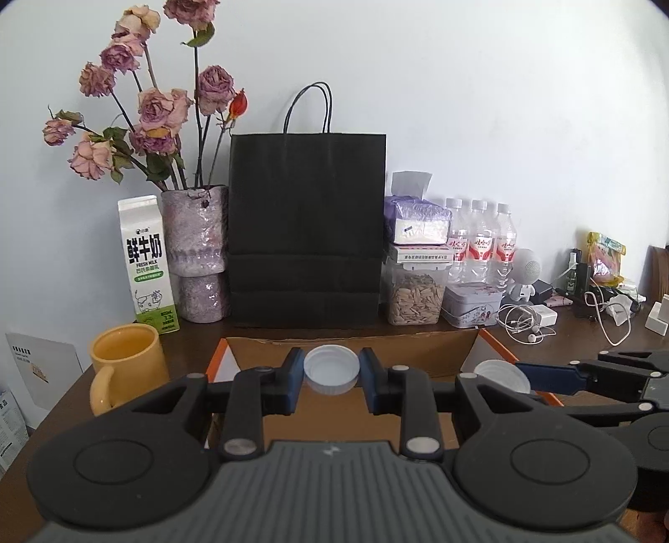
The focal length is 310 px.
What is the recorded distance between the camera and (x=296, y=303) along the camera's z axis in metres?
0.523

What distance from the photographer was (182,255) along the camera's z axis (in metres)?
0.472

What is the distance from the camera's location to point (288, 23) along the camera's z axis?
463mm

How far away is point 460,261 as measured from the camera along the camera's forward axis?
582 millimetres

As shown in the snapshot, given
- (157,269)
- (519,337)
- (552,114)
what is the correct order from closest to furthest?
(157,269), (519,337), (552,114)

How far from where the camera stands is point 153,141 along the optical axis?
0.351m

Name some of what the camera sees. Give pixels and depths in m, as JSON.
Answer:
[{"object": "yellow mug", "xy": [125, 368], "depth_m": 0.272}, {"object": "open cardboard box", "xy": [411, 346], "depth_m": 0.367}, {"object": "milk carton", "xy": [147, 263], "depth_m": 0.434}, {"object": "white plastic cap", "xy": [331, 370], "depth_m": 0.125}, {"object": "black paper bag", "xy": [307, 226], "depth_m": 0.490}, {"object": "seed jar", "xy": [416, 299], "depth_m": 0.523}]

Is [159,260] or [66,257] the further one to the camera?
[66,257]

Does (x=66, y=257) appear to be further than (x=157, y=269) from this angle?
Yes

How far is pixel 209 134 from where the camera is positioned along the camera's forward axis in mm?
511

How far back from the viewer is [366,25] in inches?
18.58

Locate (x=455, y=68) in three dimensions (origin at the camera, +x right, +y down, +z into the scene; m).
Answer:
(0.257, -0.440, 0.507)

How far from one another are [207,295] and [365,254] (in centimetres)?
28.2

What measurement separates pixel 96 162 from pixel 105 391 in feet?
1.034

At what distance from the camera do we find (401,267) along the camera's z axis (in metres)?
0.508

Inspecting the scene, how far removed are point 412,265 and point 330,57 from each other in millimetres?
428

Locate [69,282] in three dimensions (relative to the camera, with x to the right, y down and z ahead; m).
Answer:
(-0.679, 0.009, 0.592)

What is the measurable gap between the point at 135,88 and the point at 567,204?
104.4 cm
